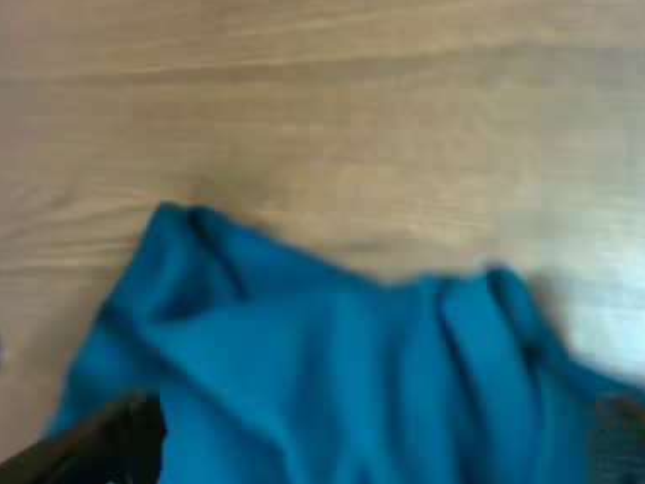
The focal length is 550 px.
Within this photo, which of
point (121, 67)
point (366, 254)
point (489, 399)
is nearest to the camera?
point (489, 399)

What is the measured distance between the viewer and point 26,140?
45.9 cm

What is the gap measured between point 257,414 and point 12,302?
0.880 feet

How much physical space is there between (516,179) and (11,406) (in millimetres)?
357

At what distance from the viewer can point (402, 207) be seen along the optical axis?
0.26m

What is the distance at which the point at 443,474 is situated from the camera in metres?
0.19

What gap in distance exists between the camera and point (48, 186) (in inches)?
16.72

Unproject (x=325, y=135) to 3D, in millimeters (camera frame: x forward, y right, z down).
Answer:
(291, 2, -56)

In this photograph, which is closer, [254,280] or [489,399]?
[489,399]

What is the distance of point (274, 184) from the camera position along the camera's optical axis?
0.996 ft

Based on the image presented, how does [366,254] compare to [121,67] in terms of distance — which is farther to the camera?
[121,67]

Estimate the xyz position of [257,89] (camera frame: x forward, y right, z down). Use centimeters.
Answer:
(32.7, -3.8, -9.0)

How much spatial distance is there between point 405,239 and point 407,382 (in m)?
0.07

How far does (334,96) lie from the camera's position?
11.57 inches

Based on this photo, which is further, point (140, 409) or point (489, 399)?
point (489, 399)

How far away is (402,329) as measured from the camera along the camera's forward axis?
0.22 metres

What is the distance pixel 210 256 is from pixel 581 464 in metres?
0.19

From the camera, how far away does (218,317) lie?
10.22 inches

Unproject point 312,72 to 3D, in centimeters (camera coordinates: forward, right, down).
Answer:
(30.6, -0.5, -9.5)

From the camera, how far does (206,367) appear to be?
0.25 metres

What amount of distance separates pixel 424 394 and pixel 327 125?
152mm

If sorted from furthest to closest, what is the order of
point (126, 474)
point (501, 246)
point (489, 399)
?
point (501, 246), point (489, 399), point (126, 474)

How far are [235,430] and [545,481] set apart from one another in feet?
0.40
